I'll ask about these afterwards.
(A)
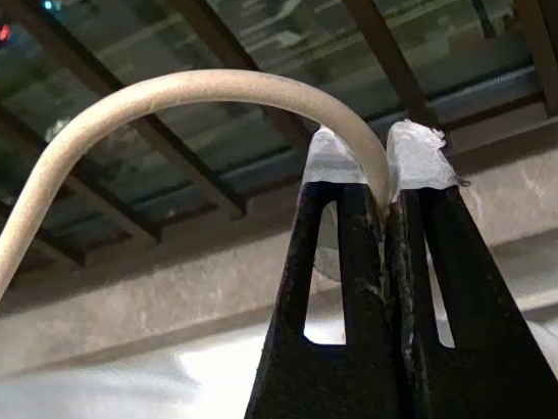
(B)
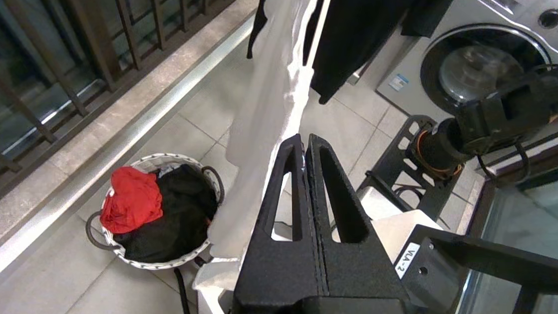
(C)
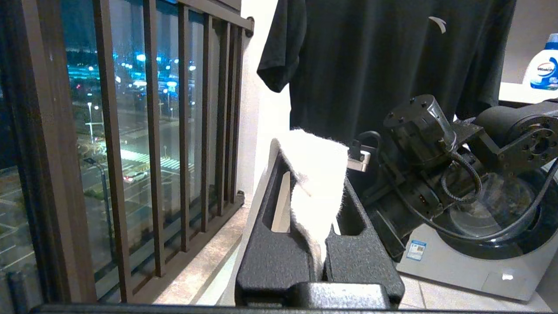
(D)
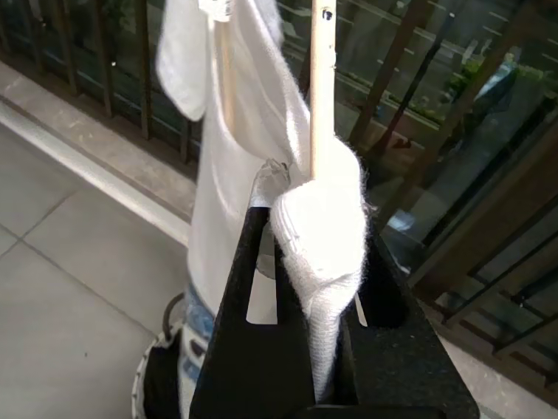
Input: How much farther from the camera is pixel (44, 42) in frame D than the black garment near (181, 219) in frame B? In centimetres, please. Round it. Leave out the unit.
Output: 32
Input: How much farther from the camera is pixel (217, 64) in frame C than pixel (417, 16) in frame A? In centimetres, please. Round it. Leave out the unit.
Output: 40
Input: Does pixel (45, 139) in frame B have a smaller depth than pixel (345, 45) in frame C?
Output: No.
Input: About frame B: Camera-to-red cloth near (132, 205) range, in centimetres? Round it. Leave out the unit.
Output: 97
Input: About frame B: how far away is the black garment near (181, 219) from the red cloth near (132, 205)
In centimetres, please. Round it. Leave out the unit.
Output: 15
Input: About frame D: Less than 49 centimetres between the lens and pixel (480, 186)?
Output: No.
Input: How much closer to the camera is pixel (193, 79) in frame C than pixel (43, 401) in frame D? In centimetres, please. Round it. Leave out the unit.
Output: 33
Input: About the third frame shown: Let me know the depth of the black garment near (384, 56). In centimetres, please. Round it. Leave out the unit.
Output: 57
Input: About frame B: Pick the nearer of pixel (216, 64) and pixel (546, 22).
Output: pixel (546, 22)
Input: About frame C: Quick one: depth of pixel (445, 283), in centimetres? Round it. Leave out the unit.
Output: 134
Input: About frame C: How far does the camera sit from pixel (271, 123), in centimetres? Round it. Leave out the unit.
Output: 123
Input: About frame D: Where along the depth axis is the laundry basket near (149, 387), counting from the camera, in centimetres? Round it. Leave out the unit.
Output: 92
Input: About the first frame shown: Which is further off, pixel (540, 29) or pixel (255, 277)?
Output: pixel (255, 277)
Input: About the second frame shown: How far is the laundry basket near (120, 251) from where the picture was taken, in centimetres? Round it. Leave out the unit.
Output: 96
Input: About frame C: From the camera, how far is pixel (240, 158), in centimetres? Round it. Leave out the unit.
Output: 130
